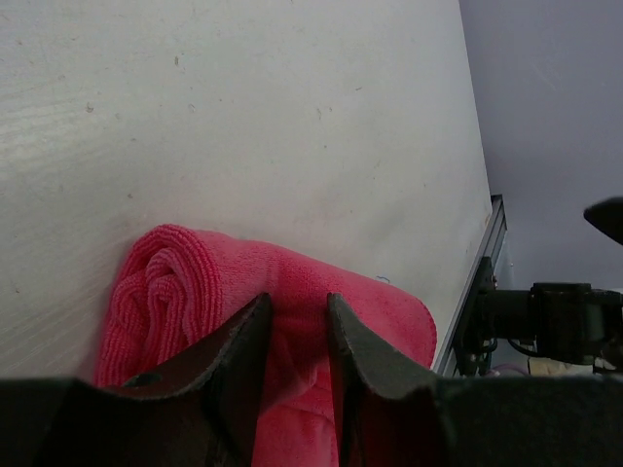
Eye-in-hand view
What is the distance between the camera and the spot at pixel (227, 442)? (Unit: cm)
Around 7.8 centimeters.
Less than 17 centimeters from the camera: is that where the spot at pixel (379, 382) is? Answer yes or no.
yes
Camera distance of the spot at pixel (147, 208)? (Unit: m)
Roughly 0.139 meters.
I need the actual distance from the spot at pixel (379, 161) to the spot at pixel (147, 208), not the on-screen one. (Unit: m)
roughly 0.204 meters
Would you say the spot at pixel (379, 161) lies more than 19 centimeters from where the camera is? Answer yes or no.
yes
